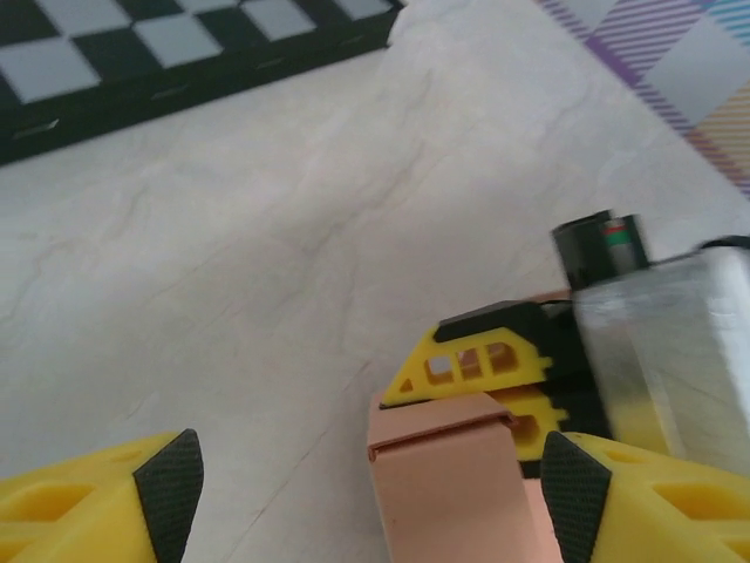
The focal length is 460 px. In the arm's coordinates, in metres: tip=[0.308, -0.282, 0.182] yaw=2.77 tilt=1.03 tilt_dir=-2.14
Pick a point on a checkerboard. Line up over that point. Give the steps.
Checkerboard: at (61, 46)
Where the gripper would land: (270, 517)
Gap right in the image ≈ -0.152 m
Gap up in the image ≈ 0.238 m
Image right, in the arm's axes = (cos(yaw), sin(yaw)) = (cos(2.77), sin(2.77)) = (-0.932, 0.363)
Image up, in the arm's axes = (-sin(yaw), cos(yaw)) = (-0.363, -0.932)
Move = gap right × image right + gap up × image up = -0.152 × (-0.932, 0.363) + 0.238 × (-0.363, -0.932) = (0.055, -0.277) m
Goal = tip + move = (0.308, -0.282) + (0.055, -0.277) = (0.363, -0.559) m
Distance to move = √(0.055² + (-0.277)²) = 0.282 m
Lined up before moving (within 0.02 m)? 0.282 ≥ 0.02, so no
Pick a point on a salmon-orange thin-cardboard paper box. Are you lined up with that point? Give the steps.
Salmon-orange thin-cardboard paper box: at (443, 466)
Where the gripper would land: (270, 517)
Gap right in the image ≈ 0.030 m
Gap up in the image ≈ 0.004 m
Image right, in the arm's axes = (cos(yaw), sin(yaw)) = (cos(2.77), sin(2.77)) = (-0.932, 0.363)
Image up, in the arm's axes = (-sin(yaw), cos(yaw)) = (-0.363, -0.932)
Move = gap right × image right + gap up × image up = 0.030 × (-0.932, 0.363) + 0.004 × (-0.363, -0.932) = (-0.029, 0.007) m
Goal = tip + move = (0.308, -0.282) + (-0.029, 0.007) = (0.279, -0.275) m
Distance to move = √((-0.029)² + 0.007²) = 0.030 m
Lined up (within 0.02 m)? 0.030 ≥ 0.02, so no
